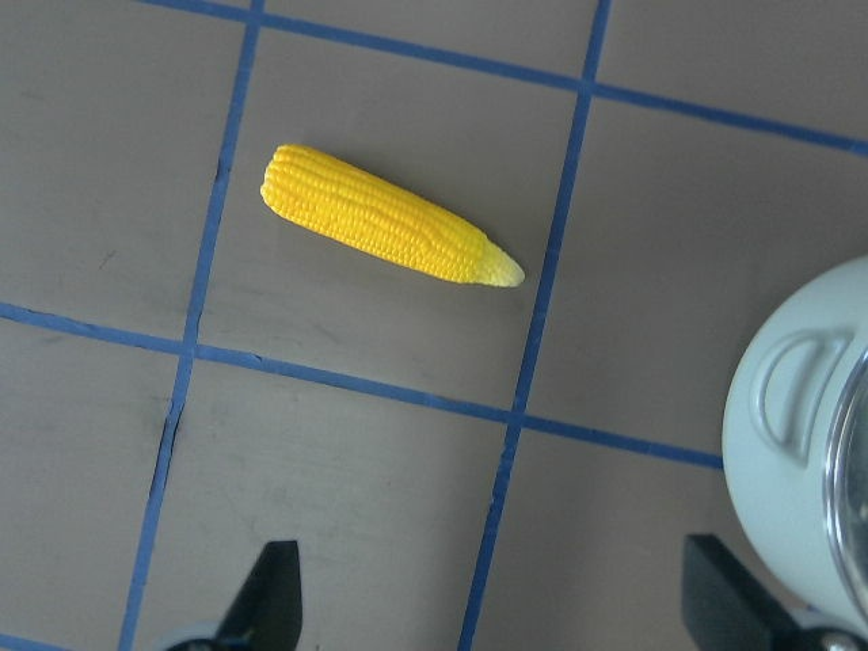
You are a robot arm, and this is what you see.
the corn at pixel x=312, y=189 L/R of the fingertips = left
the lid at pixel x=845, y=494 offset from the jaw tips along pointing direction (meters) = 0.151
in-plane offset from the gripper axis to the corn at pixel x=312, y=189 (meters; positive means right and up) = [-0.092, 0.120]
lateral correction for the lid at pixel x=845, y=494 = right
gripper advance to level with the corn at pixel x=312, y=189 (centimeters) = 25.1
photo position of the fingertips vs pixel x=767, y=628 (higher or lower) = higher
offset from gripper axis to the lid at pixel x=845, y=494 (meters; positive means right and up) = [0.193, -0.043]
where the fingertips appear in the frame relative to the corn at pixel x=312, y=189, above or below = below
